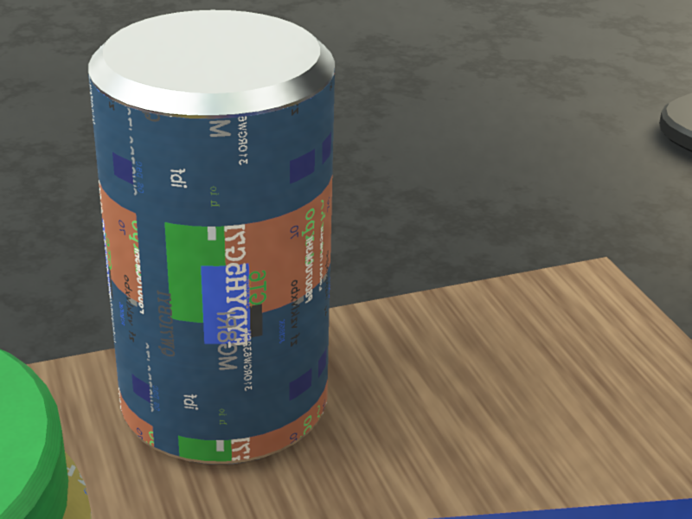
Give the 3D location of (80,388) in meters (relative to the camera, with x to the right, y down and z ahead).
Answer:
(-0.087, 0.042, 0.388)

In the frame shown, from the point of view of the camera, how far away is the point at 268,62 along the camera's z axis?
31.1 cm

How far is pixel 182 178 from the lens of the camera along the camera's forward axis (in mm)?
303

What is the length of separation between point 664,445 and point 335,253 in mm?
153

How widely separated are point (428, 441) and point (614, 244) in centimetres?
14.8

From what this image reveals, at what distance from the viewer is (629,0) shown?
0.720 m

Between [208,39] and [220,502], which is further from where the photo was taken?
[220,502]

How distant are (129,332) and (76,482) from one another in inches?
5.62

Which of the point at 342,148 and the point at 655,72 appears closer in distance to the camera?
the point at 342,148

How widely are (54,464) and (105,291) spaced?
10.40 inches

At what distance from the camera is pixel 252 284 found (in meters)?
0.322

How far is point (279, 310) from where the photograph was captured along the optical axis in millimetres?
331

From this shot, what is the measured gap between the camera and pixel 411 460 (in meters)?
0.363

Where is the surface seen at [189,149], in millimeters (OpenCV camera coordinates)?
(-39, -28, 298)

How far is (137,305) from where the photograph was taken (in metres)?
0.332

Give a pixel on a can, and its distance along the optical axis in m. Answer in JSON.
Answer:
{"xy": [217, 228], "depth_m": 0.310}

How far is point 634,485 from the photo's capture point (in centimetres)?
35.6

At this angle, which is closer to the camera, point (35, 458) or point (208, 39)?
point (35, 458)
